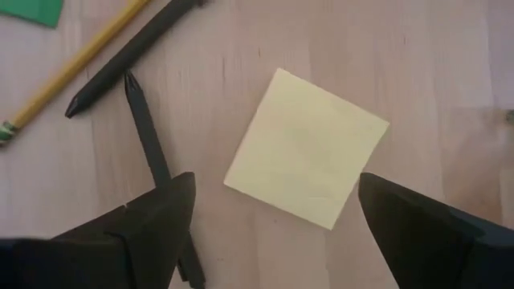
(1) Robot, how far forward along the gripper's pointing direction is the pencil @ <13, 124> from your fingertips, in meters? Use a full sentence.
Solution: For the fingertips to be even with the pencil @ <13, 124>, the arm must advance 0.044 meters.
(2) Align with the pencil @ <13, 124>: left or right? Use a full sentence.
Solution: To reach the pencil @ <13, 124>, the hand has to go left.
